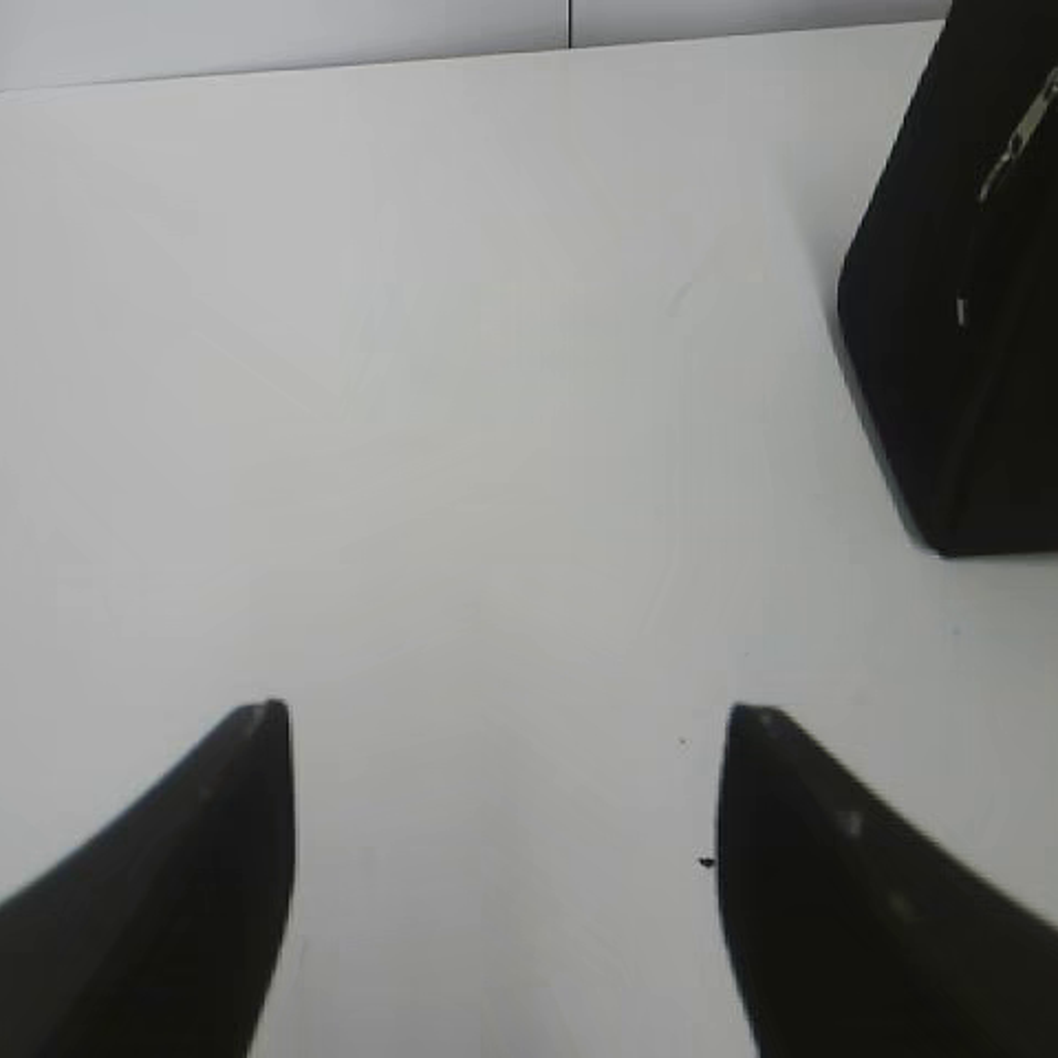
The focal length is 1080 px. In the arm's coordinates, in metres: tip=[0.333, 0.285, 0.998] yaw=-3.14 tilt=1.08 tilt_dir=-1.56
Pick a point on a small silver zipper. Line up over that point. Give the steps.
Small silver zipper: pixel (1026, 131)
Spot straight below the gripper: below the picture
Gap right in the picture: about 0.146 m
Gap up in the picture: about 0.225 m
Picture right, in the arm's axes = (cos(yaw), sin(yaw)) = (cos(-3.14), sin(-3.14)) = (-1.000, -0.002)
Picture up, in the arm's axes = (-sin(yaw), cos(yaw)) = (0.002, -1.000)
Move = gap right * picture right + gap up * picture up = 0.146 * (-1.000, -0.002) + 0.225 * (0.002, -1.000) = (-0.146, -0.225) m
Goal = tip + move = (0.333, 0.285) + (-0.146, -0.225) = (0.187, 0.060) m
Distance to move = sqrt((-0.146)^2 + (-0.225)^2) = 0.268 m
Lined up before the move (within 0.02 m)? 0.268 >= 0.02, so no
